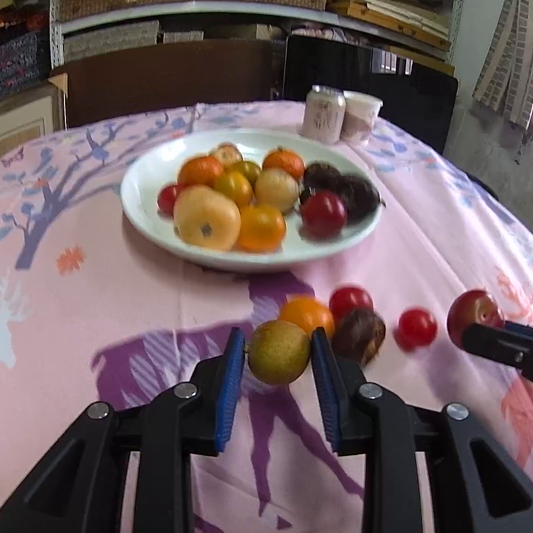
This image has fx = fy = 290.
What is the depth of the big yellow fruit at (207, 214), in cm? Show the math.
True size ≈ 4.0 cm
Edge pixels: (200, 246), (214, 190)
Apparent size = √((214 − 200)² + (246 − 190)²) = 58 px
Depth = focal length × true size ÷ apparent size = 290 × 4.0 ÷ 58 = 20.0 cm
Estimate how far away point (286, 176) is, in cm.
25.6
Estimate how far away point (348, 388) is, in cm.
8.3
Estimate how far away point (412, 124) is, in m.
1.210
